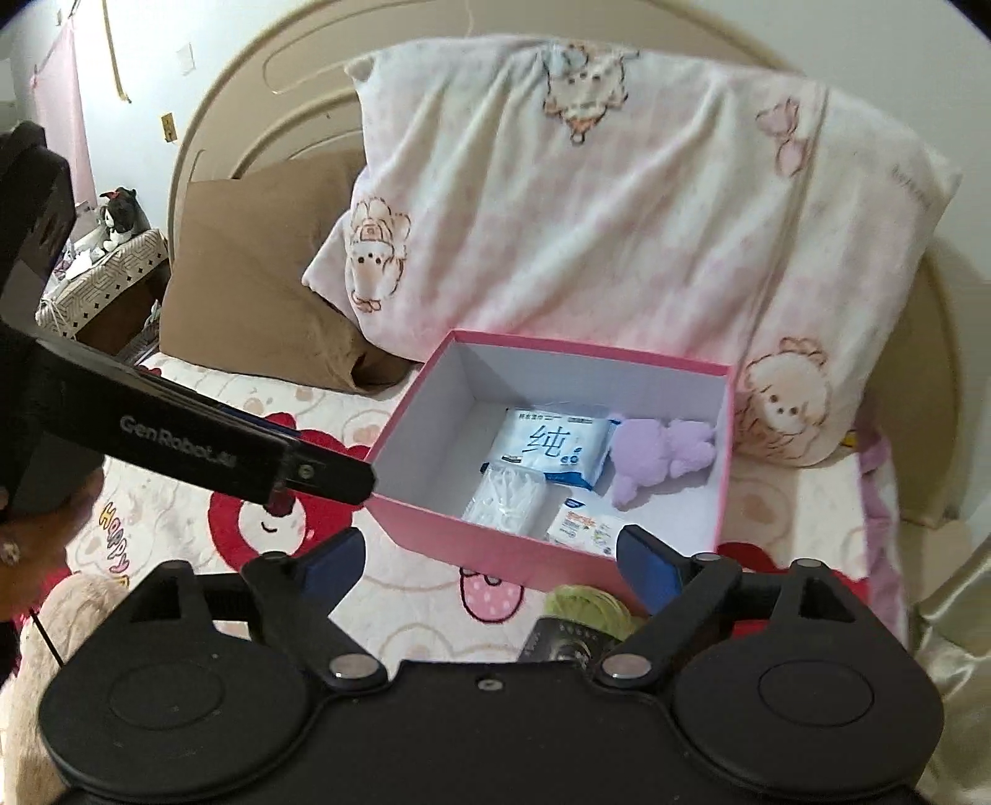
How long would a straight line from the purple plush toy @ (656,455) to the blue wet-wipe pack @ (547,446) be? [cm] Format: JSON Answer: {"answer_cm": 11.0}
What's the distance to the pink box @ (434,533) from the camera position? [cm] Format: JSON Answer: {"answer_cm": 36.5}
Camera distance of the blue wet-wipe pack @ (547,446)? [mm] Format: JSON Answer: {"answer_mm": 459}
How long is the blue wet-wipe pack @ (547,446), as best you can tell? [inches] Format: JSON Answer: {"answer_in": 4.6}
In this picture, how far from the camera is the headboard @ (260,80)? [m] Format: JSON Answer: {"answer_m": 0.542}
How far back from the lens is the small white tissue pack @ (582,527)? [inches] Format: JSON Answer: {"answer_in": 15.5}
